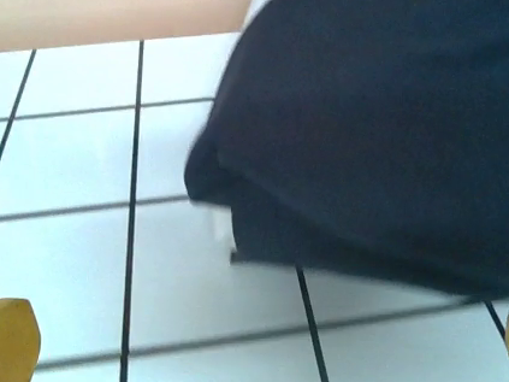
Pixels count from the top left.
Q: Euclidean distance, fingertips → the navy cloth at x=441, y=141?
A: About 145 millimeters straight-line.
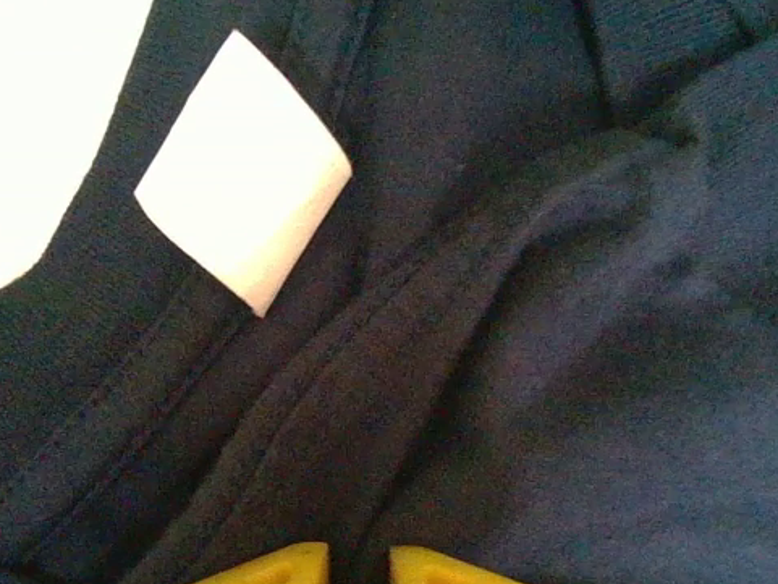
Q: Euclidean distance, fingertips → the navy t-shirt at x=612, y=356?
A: About 51 millimeters straight-line.
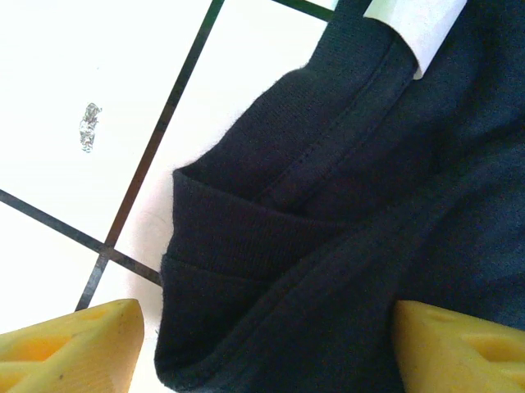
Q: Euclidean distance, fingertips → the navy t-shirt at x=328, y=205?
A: About 38 millimeters straight-line.
